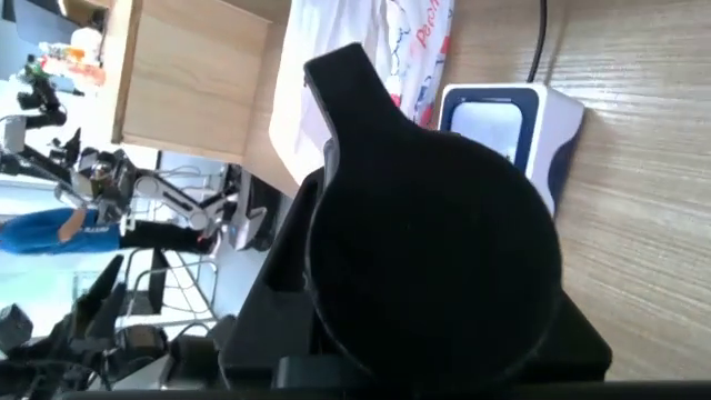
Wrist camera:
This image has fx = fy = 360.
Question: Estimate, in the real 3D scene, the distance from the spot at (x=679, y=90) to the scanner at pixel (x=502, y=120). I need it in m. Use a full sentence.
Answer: The estimated distance from the scanner at pixel (x=502, y=120) to the spot at (x=679, y=90) is 0.111 metres.

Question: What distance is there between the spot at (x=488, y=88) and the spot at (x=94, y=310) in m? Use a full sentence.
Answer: The distance of the spot at (x=488, y=88) from the spot at (x=94, y=310) is about 0.547 metres.

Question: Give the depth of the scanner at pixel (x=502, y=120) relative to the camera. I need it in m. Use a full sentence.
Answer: The range from the camera to the scanner at pixel (x=502, y=120) is 0.267 metres.

